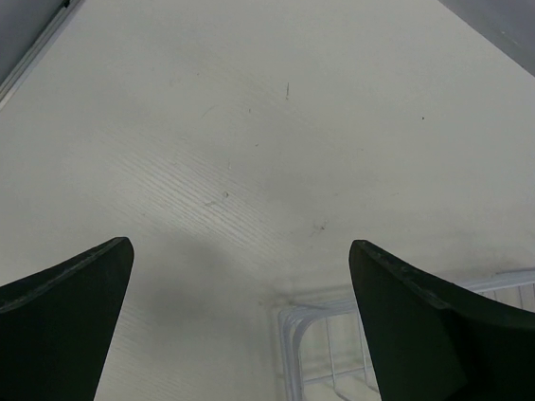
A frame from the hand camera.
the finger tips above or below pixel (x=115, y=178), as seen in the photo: Below.
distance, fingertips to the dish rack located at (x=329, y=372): 24.4 cm.
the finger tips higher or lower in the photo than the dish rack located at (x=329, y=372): Higher.
